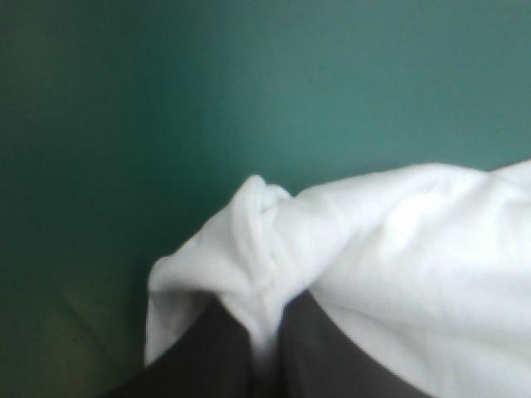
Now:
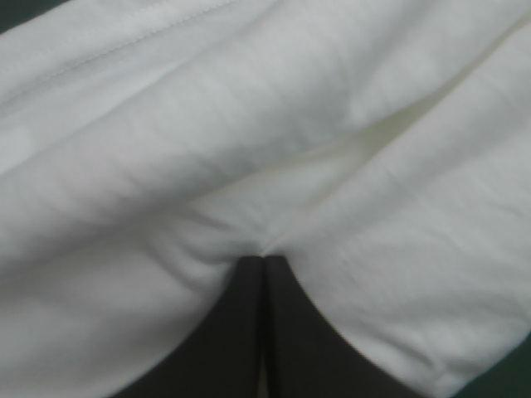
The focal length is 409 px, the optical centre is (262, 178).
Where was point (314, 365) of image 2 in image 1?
on the gripper
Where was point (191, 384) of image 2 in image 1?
on the gripper
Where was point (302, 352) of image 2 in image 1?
on the gripper
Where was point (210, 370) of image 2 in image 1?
on the gripper
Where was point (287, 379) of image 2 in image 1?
on the gripper
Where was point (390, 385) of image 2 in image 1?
on the gripper
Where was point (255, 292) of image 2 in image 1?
on the gripper
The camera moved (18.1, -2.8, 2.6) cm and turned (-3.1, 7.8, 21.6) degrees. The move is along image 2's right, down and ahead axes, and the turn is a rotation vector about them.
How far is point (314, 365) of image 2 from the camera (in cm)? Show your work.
Same point in image 1: it moves with the camera, so can't triangulate
Depth ≈ 6.7 cm
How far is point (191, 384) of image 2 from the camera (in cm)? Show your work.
Same point in image 1: it moves with the camera, so can't triangulate
Depth ≈ 6.1 cm
